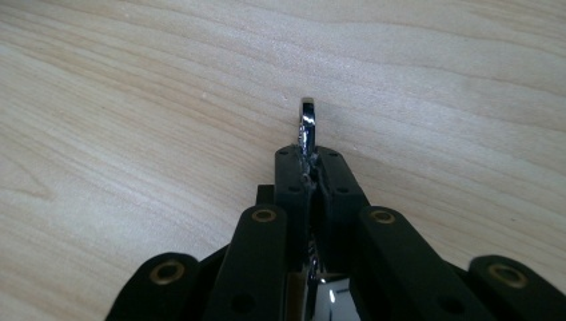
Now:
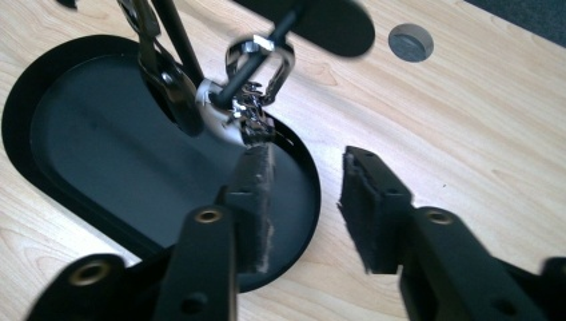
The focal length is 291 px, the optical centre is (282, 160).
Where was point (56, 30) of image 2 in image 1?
out of view
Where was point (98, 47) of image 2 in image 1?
out of view
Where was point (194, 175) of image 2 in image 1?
out of view
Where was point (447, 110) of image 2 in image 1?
out of view
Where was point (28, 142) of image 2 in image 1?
out of view
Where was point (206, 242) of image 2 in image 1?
on the gripper
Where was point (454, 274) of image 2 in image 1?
on the gripper
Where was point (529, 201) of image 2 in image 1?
out of view
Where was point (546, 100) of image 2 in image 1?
out of view
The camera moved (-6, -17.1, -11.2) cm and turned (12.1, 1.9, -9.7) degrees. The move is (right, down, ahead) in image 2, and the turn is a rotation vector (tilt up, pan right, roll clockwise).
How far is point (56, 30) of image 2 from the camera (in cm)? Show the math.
Same point in image 1: out of view, so can't triangulate
Estimated depth ≈ 30.6 cm
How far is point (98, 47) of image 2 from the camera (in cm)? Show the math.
Same point in image 1: out of view, so can't triangulate
Estimated depth ≈ 28.1 cm
